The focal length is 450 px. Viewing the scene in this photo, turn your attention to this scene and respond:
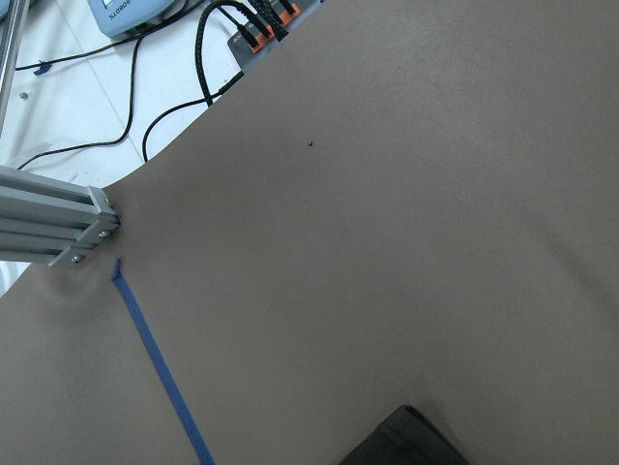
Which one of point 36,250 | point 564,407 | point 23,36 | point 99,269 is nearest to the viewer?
point 564,407

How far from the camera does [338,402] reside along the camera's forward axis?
280mm

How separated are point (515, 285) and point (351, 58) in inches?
7.13

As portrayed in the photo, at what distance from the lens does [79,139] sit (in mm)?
536

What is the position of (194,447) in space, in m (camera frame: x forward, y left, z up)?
(0.314, 0.081, -0.151)

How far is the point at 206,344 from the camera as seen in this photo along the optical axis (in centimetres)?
32.0

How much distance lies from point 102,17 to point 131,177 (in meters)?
0.26

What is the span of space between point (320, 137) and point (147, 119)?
0.901 feet

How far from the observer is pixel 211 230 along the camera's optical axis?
0.33m

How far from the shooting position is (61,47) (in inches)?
22.37

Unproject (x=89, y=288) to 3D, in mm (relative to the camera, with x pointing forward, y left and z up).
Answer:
(365, 181, -47)

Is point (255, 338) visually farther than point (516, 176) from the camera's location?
Yes

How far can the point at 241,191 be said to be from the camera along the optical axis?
325mm

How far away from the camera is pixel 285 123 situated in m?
0.32

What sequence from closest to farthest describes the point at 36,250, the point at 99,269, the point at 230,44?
the point at 36,250 → the point at 99,269 → the point at 230,44

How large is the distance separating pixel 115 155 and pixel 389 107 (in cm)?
35.1

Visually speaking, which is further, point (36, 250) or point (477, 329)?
point (36, 250)

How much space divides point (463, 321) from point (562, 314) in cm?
5.1

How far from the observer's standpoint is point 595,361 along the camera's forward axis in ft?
0.77

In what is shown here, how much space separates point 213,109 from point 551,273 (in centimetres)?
25.6

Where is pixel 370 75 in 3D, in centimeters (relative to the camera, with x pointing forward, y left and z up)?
(30.0, -4.0, 10.5)

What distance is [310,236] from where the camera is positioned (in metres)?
0.30
